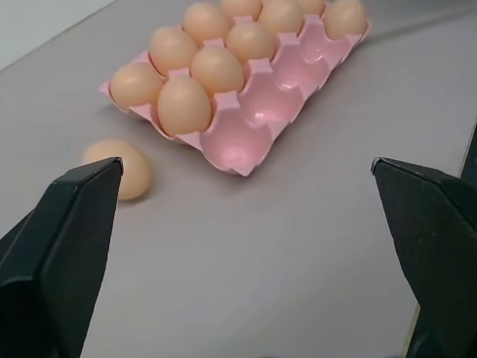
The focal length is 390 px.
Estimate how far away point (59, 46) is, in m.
0.367
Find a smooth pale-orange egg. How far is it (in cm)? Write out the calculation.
Position in the image: (174, 50)
Edges: (150, 59), (191, 38)
Span in the image = √((191 − 150)² + (59 − 38)²) = 46 px
True span ≈ 3.6 cm
Distance = focal length × true span / span in the image = 390 × 3.6 / 46 = 30.5 cm
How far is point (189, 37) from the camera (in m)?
0.312
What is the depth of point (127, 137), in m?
0.293
